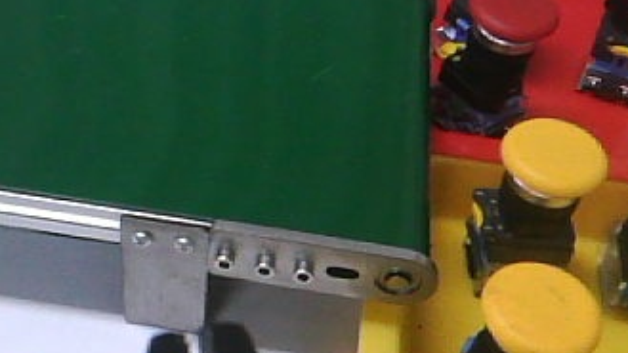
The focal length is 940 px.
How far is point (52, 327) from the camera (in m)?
0.39
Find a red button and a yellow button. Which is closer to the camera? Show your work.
Red button: at (510, 10), depth ≈ 40.5 cm
Yellow button: at (539, 311), depth ≈ 30.5 cm
Compare the depths: 30.5 < 40.5
Closer: yellow button
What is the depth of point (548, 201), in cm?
34.7
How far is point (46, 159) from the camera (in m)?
0.35
